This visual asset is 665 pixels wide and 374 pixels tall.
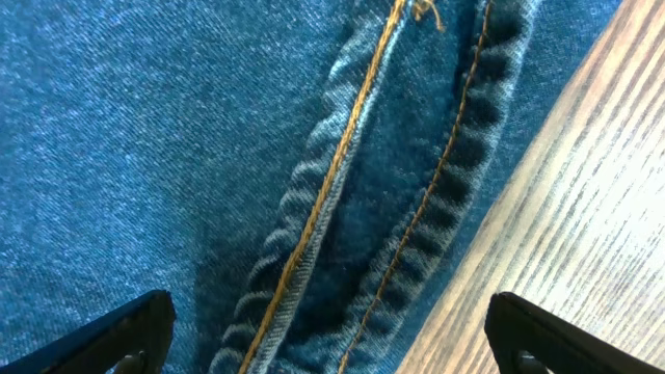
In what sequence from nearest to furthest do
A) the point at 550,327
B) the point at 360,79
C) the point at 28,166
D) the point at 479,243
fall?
the point at 550,327
the point at 360,79
the point at 28,166
the point at 479,243

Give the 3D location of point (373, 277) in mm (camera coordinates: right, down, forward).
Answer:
(14, 28, 104)

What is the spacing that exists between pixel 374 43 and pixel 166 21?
58 millimetres

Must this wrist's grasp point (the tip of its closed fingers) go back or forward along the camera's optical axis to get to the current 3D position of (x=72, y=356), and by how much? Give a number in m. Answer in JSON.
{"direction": "back", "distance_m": 0.036}

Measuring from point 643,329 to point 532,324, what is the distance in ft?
0.358

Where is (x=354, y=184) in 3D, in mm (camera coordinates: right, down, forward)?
(7, 0, 97)

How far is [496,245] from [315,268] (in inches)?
3.25

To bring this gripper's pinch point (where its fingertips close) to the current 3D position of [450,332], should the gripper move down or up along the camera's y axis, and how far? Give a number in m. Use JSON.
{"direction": "down", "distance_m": 0.033}

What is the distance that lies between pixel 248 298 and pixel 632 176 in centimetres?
14.4

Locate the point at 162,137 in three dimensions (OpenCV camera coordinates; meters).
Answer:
(-0.051, -0.015, 0.102)

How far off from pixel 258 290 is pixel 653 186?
14.6 cm

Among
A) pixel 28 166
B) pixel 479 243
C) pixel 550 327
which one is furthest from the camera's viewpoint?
pixel 479 243

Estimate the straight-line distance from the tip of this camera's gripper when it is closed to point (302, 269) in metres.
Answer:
0.013

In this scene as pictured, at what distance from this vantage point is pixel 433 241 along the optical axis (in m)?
0.101

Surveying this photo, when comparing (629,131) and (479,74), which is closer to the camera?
(479,74)

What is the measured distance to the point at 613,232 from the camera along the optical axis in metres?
0.130

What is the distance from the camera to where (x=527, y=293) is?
0.143 meters

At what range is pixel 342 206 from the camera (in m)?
0.098

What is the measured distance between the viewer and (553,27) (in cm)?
9.1

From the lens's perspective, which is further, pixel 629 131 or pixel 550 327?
pixel 629 131

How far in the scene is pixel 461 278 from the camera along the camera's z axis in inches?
5.74

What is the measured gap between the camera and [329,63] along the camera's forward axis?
0.308ft

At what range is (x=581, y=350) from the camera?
0.061 meters

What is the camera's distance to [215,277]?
0.111 metres

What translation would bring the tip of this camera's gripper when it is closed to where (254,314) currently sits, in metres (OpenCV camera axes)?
(-0.023, 0.005, 0.008)

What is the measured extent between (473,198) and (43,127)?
0.447 feet

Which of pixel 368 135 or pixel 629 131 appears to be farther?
pixel 629 131
